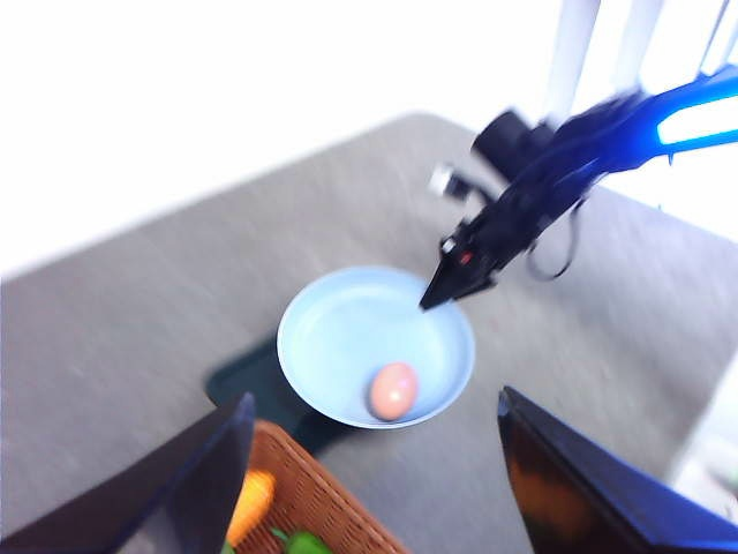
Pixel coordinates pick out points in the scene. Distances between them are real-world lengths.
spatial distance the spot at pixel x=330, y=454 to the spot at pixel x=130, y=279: 41 centimetres.
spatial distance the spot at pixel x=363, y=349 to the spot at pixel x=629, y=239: 52 centimetres.
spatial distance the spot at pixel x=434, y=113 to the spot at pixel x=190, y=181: 60 centimetres.
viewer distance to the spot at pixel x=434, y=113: 123 centimetres.
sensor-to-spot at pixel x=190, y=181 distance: 89 centimetres.
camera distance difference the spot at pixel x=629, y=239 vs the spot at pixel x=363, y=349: 25 centimetres.
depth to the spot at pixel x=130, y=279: 75 centimetres.
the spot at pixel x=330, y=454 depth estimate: 55 centimetres.
